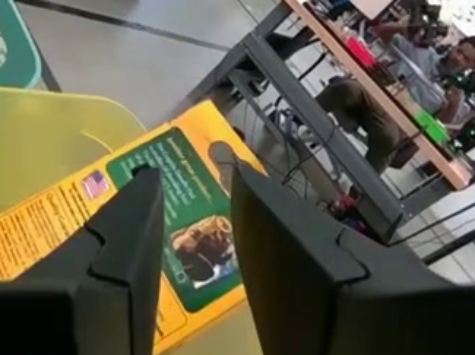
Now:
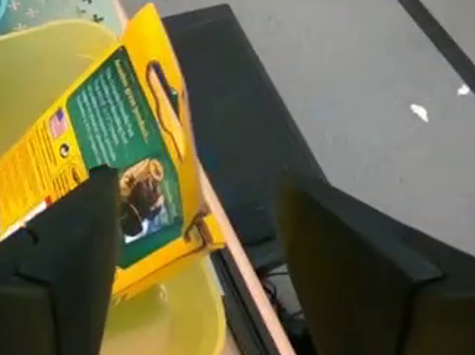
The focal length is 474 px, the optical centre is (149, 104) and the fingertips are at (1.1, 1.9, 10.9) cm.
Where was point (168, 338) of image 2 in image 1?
out of view
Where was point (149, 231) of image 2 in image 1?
[221, 274]
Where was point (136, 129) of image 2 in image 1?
[198, 192]
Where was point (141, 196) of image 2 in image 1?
[209, 246]
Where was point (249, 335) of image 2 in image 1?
out of view
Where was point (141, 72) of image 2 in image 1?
[201, 148]
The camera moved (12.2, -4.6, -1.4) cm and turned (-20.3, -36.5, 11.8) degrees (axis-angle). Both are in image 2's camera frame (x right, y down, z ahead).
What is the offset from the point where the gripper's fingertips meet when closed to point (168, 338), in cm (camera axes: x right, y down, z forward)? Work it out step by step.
Same point in image 1: out of view, so can't triangulate
Depth ≈ 15.2 cm
Right of the camera = (x - centre x) × depth / focal length = (168 - 149) × 15.2 / 474 = 0.6 cm
Down from the camera = (y - centre y) × depth / focal length = (338 - 104) × 15.2 / 474 = 7.5 cm
From the fingertips = (right, down, depth) - fingertips = (0.6, 7.5, 15.2) - (1.1, 1.9, 10.9) = (-0.5, 5.6, 4.3) cm
Between the fingers? no
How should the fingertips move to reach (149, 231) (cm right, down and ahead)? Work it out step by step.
Same point in image 1: (221, 274)
Lens distortion: small
With the camera's turn undone = (221, 274) rotated by (20.3, 36.5, -11.8) degrees = (637, 62)
Disparity in x = 637 - 149 = 488 px
Pixels from centre = 637 - 149 = 488 px
Depth = (focal length × move right - pixels from centre × move ahead) / disparity = (474 × 12.2 - 488 × (-1.4)) / 488 = (5782.8 - (-683.2)) / 488 = 6466 / 488 = 13.2 cm
Right of the camera = (x - centre x) × depth / focal length = (149 - 149) × 13.2 / 474 = 0.0 cm
Down from the camera = (y - centre y) × depth / focal length = (231 - 104) × 13.2 / 474 = 3.5 cm
From the fingertips = (right, down, depth) - fingertips = (0.0, 3.5, 13.2) - (1.1, 1.9, 10.9) = (-1.1, 1.6, 2.3) cm
Between the fingers? no
